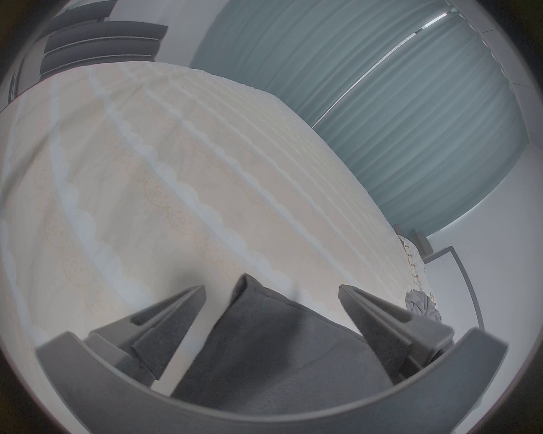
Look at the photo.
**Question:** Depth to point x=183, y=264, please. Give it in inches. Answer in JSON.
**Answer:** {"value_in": 3.4}

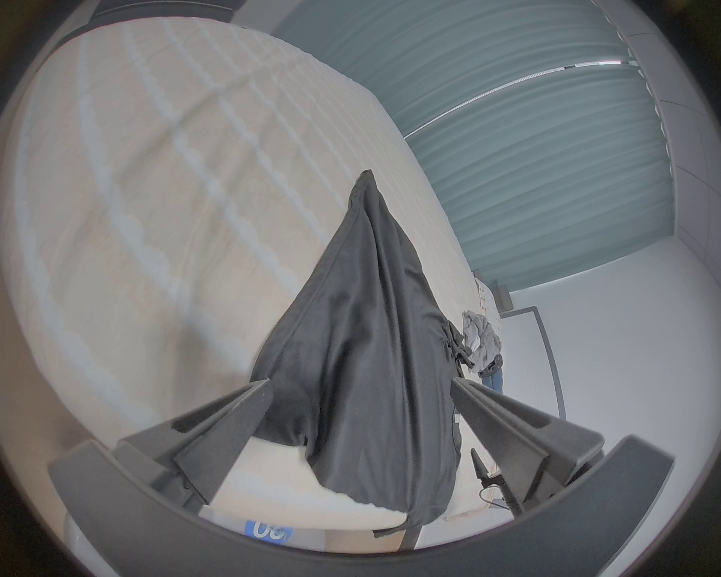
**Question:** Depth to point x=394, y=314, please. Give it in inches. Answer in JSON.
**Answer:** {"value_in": 10.6}

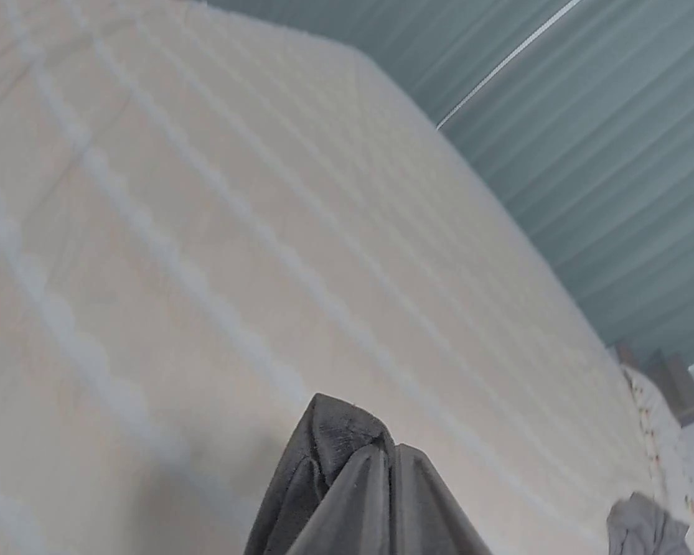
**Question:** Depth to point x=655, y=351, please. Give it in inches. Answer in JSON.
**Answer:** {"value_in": 44.4}

